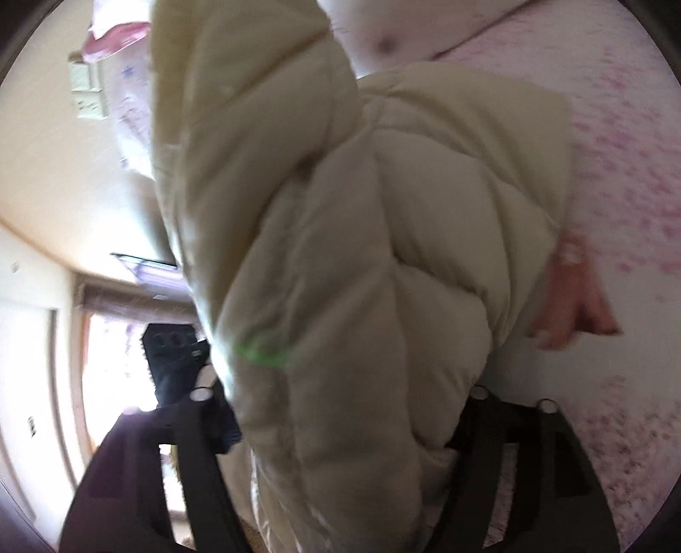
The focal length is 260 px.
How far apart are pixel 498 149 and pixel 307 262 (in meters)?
0.087

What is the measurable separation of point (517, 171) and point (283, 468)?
0.444 feet

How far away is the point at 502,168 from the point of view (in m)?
0.082

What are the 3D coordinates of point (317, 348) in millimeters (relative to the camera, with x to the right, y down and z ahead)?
(-5, 17, 61)

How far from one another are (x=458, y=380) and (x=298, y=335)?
0.046m

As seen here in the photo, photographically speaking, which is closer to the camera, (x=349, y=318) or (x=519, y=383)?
(x=349, y=318)

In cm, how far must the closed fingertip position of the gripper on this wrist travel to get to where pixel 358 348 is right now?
7.2

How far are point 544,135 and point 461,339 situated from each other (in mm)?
99

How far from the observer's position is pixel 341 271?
0.202 feet

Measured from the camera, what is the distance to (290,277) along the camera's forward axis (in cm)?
6.3

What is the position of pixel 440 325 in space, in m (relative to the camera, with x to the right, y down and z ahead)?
(0.027, 0.013, 0.066)

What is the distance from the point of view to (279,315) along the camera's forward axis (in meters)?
0.064

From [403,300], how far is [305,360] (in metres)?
0.029

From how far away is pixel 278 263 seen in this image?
63 millimetres

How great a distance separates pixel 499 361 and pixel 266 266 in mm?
98

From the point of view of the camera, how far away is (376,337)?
0.060 m

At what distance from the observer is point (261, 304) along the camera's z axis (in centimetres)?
6.4

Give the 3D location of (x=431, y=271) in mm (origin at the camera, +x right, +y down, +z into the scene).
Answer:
(26, -1, 71)

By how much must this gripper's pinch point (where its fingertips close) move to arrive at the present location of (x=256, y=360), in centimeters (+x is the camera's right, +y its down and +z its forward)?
(-2.4, -1.3, -6.2)

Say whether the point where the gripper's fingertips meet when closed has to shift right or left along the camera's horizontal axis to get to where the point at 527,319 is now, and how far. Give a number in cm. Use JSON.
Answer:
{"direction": "right", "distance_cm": 7.5}

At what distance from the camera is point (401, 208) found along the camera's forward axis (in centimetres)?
6.9

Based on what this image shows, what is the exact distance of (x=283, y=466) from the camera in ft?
0.209

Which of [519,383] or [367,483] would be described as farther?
[519,383]

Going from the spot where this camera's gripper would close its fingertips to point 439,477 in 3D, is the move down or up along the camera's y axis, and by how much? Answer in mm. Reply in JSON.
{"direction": "down", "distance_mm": 25}

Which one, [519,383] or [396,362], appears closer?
[396,362]
